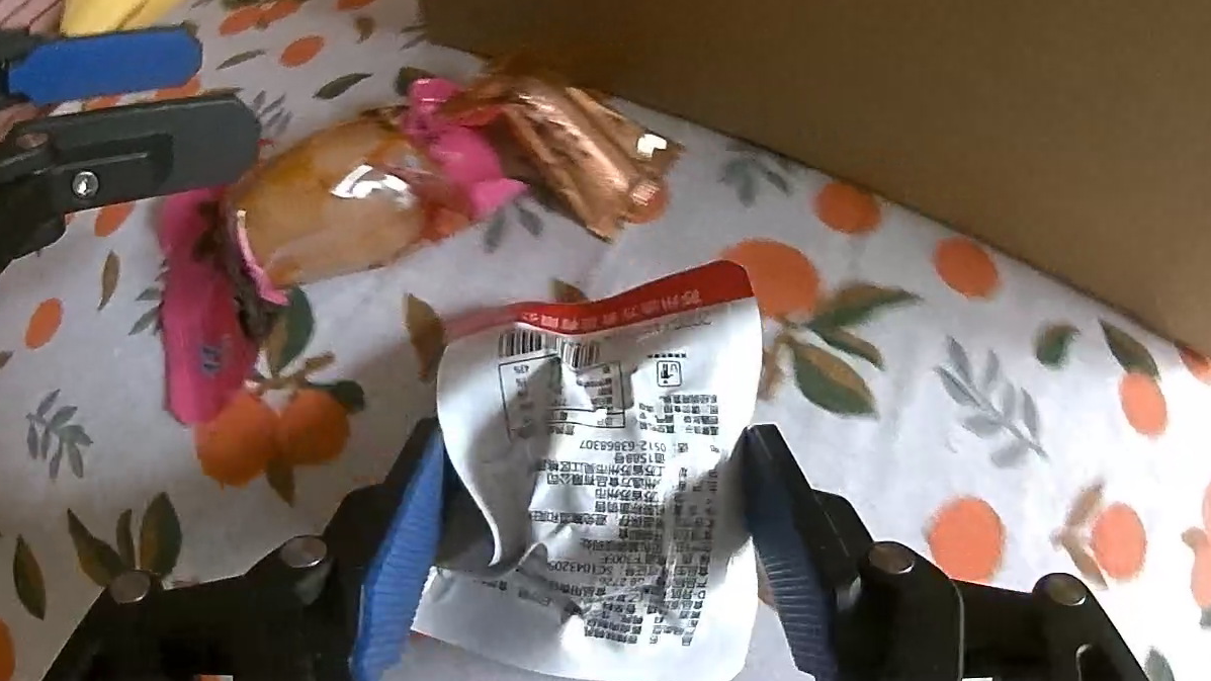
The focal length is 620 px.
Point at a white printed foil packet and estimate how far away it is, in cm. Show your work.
Position in the image: (592, 425)
Opposite edges: (450, 459), (735, 476)
Apparent size = sqrt((735 - 450)^2 + (476 - 459)^2) = 286 px
Physical size: about 5.0 cm
Distance from the camera = focal length * physical size / apparent size = 620 * 5.0 / 286 = 10.8 cm
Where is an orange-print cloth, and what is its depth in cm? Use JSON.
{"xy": [1003, 425], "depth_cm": 12.4}
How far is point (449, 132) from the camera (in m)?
0.154
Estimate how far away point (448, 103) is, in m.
0.163
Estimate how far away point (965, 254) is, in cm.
15.3
